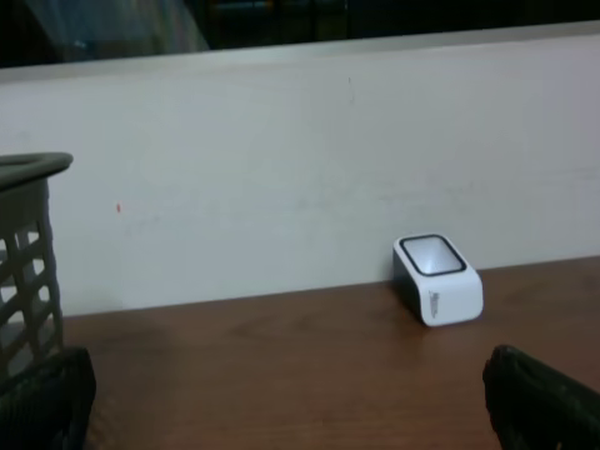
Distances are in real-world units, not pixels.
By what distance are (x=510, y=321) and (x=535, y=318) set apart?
35mm

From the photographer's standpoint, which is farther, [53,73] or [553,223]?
[553,223]

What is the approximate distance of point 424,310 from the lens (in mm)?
532

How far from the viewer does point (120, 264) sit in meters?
0.629

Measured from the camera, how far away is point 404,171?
0.630 meters

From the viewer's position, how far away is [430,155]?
62.7 centimetres

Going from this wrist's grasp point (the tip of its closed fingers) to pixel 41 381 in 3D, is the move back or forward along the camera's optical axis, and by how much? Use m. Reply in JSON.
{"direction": "back", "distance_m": 0.017}

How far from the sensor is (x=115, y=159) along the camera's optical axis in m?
0.583

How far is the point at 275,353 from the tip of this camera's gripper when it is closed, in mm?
440

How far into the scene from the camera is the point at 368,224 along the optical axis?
64.9 centimetres

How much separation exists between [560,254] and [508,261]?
93 millimetres

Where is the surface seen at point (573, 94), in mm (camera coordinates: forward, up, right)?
(622, 197, 412)

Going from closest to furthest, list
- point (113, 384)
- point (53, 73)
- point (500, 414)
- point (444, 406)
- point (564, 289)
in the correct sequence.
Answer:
point (500, 414) → point (444, 406) → point (113, 384) → point (53, 73) → point (564, 289)

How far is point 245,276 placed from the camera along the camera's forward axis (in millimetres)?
655

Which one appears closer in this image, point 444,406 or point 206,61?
point 444,406

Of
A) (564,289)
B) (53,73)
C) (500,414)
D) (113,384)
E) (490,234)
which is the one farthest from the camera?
(490,234)

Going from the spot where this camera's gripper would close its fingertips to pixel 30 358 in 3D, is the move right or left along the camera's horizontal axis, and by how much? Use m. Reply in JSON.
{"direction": "left", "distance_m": 0.170}

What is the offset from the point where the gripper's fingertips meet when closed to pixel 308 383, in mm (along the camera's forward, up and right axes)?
(362, -144, 13)

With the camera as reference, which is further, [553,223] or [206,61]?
[553,223]

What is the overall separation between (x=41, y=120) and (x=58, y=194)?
0.351ft

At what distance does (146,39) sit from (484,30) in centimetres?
54.2

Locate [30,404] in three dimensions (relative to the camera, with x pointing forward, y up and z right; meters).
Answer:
(0.075, -0.034, -0.051)

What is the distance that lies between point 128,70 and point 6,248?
16.12 inches

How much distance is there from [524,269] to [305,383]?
17.33 inches

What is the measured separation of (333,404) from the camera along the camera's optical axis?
1.389 feet

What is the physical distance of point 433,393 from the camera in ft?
1.403

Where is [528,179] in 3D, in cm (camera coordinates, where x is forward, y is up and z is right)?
(65.5, 7.3, 36.2)
